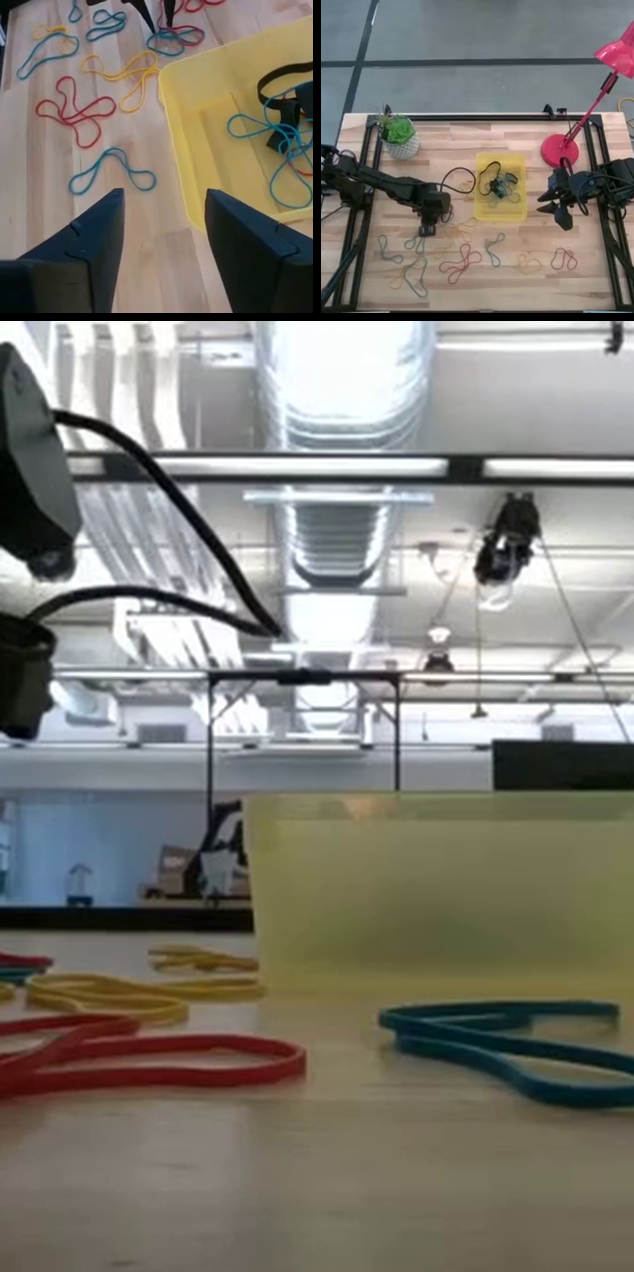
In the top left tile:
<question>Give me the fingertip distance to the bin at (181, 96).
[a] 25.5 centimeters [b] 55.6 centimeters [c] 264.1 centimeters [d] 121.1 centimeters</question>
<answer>a</answer>
